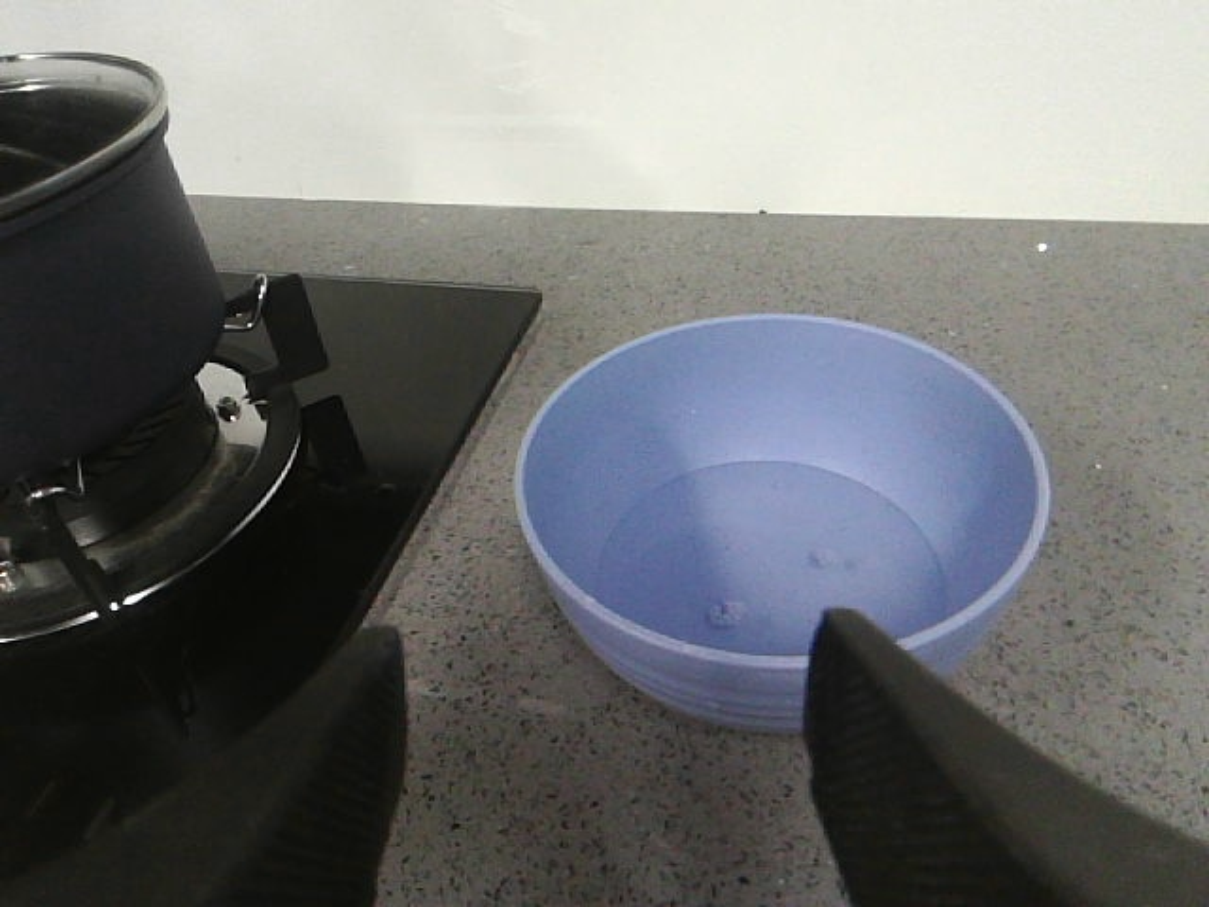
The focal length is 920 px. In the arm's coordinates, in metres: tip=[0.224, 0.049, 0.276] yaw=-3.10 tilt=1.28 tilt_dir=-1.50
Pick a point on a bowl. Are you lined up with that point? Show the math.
Bowl: at (732, 477)
Spot straight below the gripper: below the image
Gap right in the image ≈ 0.033 m
Gap up in the image ≈ 0.185 m
Image right, in the arm's axes = (cos(yaw), sin(yaw)) = (cos(-3.10), sin(-3.10)) = (-0.999, -0.042)
Image up, in the arm's axes = (-sin(yaw), cos(yaw)) = (0.042, -0.999)
Move = gap right * image right + gap up * image up = 0.033 * (-0.999, -0.042) + 0.185 * (0.042, -0.999) = (-0.025, -0.186) m
Goal = tip + move = (0.224, 0.049) + (-0.025, -0.186) = (0.199, -0.137) m
Length of the move = sqrt((-0.025)^2 + (-0.186)^2) = 0.188 m
Lined up (within 0.02 m)? 0.188 >= 0.02, so no
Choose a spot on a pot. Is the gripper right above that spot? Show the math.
Pot: at (110, 293)
Spot straight below the gripper: below the image
Gap right in the image ≈ -0.160 m
Gap up in the image ≈ 0.192 m
Image right, in the arm's axes = (cos(yaw), sin(yaw)) = (cos(-3.10), sin(-3.10)) = (-0.999, -0.042)
Image up, in the arm's axes = (-sin(yaw), cos(yaw)) = (0.042, -0.999)
Move = gap right * image right + gap up * image up = -0.160 * (-0.999, -0.042) + 0.192 * (0.042, -0.999) = (0.168, -0.185) m
Goal = tip + move = (0.224, 0.049) + (0.168, -0.185) = (0.392, -0.136) m
Length of the move = sqrt(0.168^2 + (-0.185)^2) = 0.250 m
Lined up (within 0.02 m)? 0.250 >= 0.02, so no
